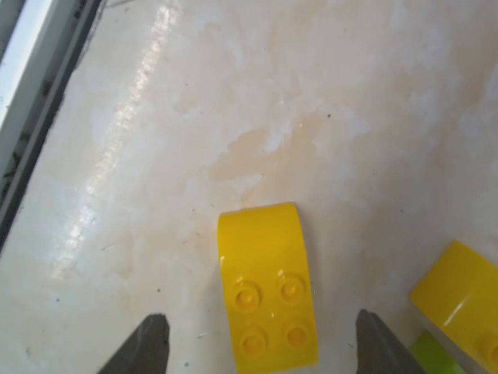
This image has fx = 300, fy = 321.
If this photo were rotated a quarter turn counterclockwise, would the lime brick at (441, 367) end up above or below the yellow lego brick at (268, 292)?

above

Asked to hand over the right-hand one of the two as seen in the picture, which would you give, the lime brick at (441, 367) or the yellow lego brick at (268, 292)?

the lime brick

